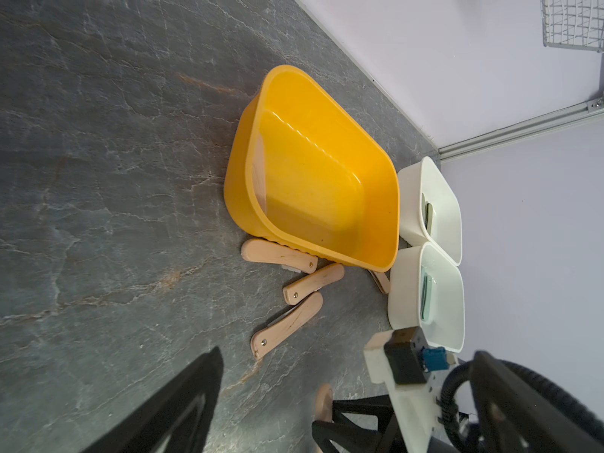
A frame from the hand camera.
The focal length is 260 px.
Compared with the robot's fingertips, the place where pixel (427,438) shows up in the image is lower.
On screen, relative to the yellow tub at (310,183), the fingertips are lower.
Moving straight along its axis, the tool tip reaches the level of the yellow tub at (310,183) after 26.4 centimetres.
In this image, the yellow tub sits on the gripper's left.
